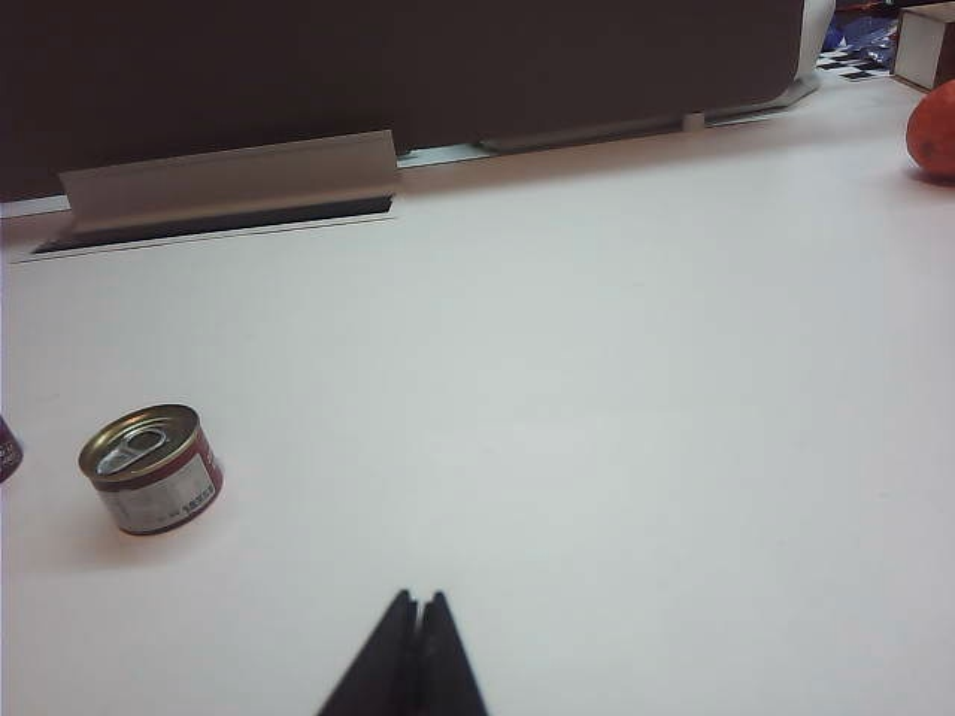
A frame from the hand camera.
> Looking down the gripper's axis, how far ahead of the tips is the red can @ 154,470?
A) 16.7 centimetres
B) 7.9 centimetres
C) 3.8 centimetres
A
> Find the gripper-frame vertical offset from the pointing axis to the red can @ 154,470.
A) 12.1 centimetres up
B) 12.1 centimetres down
B
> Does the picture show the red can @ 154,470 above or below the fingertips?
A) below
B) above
B
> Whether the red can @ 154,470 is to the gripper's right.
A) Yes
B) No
B
